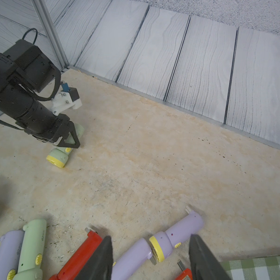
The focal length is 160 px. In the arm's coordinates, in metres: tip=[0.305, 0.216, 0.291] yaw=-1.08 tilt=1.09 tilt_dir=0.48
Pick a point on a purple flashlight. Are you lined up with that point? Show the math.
Purple flashlight: at (176, 228)
Spot straight below the gripper: (150, 261)
Error right in the image ≈ 0.052 m
Error up in the image ≈ 0.051 m
Image right, in the arm's axes = (cos(yaw), sin(yaw)) = (cos(-1.08), sin(-1.08)) = (0.471, -0.882)
Image up, in the arm's axes = (-sin(yaw), cos(yaw)) = (0.882, 0.471)
Move = error right × image right + error up × image up = 0.052 × (0.471, -0.882) + 0.051 × (0.882, 0.471) = (0.069, -0.022) m
Goal = tip + move = (0.305, 0.216) + (0.069, -0.022) = (0.374, 0.194) m
Distance to move = √(0.069² + (-0.022)²) = 0.072 m
Lined up (within 0.02 m)? 0.072 ≥ 0.02, so no
